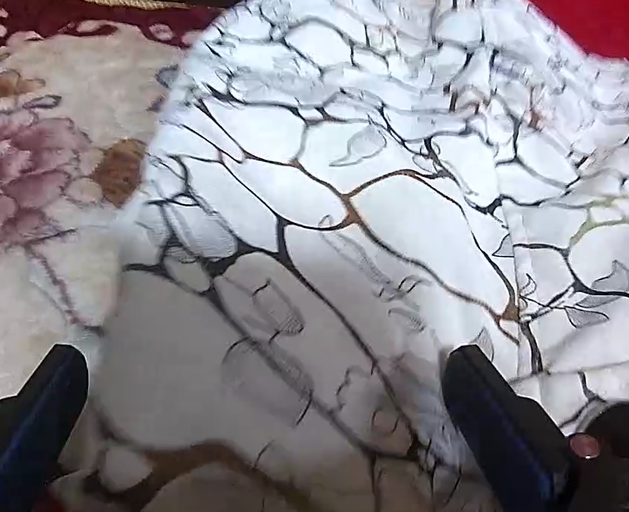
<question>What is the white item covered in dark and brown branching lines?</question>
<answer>It is a piece of patterned cloth.</answer>
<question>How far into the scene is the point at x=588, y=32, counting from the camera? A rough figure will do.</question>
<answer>34 cm</answer>
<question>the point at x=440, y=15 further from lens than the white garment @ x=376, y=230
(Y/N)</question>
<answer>Y</answer>
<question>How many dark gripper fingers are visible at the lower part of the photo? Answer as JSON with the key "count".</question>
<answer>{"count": 2}</answer>
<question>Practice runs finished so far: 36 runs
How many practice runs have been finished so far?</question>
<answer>36 runs have been finished so far.</answer>
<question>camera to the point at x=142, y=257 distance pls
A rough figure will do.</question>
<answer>11 cm</answer>
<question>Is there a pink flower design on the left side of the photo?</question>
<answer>Yes, there is a pink flower design on the left.</answer>
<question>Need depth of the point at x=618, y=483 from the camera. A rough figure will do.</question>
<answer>6 cm</answer>
